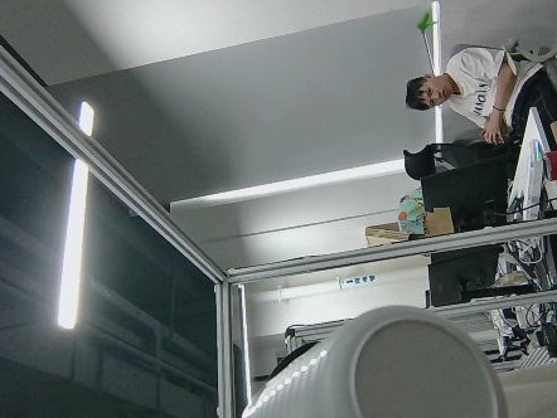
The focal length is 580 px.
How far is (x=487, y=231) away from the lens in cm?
135.3

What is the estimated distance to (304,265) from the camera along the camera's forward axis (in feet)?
4.750

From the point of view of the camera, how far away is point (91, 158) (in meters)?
0.923

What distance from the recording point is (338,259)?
4.687 feet

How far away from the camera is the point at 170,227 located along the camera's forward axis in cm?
116.6

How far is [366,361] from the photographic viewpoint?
262 mm

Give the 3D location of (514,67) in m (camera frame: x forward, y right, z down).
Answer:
(2.912, 1.210, -0.728)

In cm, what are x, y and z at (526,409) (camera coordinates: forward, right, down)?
(169.4, 74.4, 60.5)

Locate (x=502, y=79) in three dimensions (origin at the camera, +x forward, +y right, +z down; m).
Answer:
(2.936, 1.153, -0.668)

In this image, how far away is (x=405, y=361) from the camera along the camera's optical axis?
0.266 metres

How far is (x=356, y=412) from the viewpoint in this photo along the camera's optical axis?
0.244 meters

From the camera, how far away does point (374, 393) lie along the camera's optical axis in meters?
0.255
